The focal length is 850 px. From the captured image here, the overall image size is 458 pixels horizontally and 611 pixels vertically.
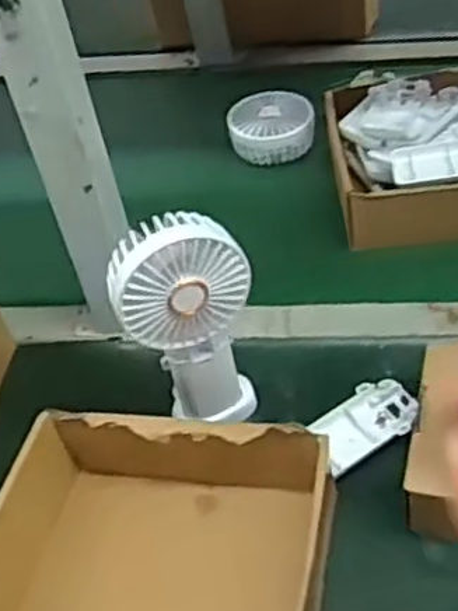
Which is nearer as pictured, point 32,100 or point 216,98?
point 32,100

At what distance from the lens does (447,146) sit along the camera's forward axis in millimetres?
756

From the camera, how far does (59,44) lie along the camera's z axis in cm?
55.7

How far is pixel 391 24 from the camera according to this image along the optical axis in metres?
1.190

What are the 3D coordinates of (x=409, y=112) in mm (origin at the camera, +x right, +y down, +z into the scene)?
(176, -188, 806)

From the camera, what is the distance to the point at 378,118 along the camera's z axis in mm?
812

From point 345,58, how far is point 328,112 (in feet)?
0.945

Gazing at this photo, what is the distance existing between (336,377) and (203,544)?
0.167 metres

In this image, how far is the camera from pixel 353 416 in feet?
2.078

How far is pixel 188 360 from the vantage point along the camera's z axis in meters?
0.594

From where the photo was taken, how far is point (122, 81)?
3.787ft

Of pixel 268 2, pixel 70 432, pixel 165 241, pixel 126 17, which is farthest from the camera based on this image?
pixel 126 17

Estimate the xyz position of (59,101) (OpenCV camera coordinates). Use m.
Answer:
(-0.112, -0.136, 0.573)

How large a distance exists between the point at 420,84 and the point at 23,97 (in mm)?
423

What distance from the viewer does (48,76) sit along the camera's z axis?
0.563m

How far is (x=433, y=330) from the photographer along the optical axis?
26.87 inches

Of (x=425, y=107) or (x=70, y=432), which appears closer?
(x=70, y=432)

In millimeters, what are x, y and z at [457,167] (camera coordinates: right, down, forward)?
(201, -121, 726)

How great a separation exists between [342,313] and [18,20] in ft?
1.124

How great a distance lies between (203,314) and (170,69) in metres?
0.656

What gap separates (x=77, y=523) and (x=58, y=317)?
0.227m

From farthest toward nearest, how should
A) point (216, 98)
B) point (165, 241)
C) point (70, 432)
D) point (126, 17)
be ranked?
point (126, 17)
point (216, 98)
point (70, 432)
point (165, 241)

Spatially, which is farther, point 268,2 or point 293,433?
point 268,2
